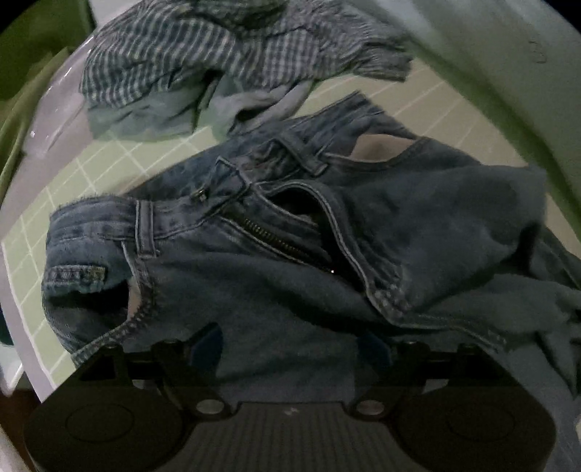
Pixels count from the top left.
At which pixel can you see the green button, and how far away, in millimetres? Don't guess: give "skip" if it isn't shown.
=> skip
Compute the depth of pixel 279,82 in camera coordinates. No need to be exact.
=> 218 millimetres
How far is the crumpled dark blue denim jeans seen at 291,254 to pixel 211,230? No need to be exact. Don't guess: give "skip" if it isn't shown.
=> 49 millimetres
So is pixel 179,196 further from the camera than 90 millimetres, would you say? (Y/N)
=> Y
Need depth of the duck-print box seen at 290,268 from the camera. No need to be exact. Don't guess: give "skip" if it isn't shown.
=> skip
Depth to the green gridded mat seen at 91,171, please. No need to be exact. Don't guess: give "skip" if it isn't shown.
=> 198 millimetres
